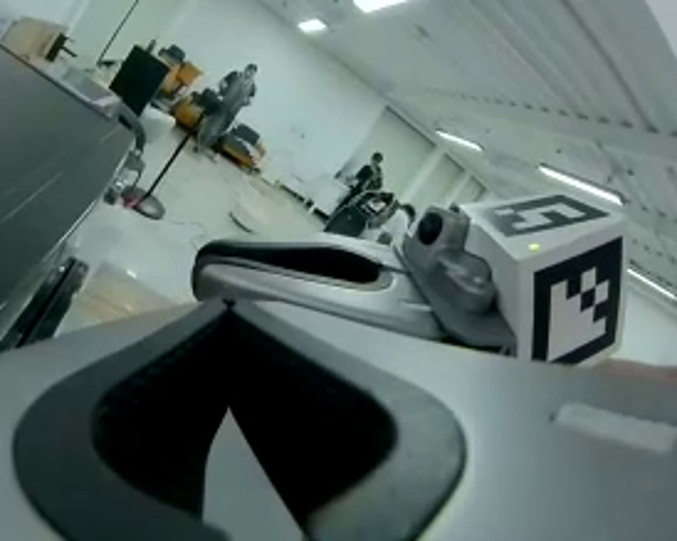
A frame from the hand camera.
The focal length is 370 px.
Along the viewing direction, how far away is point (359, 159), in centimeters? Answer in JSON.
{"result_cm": 532.9}
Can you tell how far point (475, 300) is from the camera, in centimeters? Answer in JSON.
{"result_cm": 19.4}
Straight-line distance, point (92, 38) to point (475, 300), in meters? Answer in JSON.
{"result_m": 3.540}
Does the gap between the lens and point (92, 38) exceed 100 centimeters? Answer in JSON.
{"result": true}
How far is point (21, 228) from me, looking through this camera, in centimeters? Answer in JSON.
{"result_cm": 23.1}
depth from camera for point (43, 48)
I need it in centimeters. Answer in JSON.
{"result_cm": 130.9}
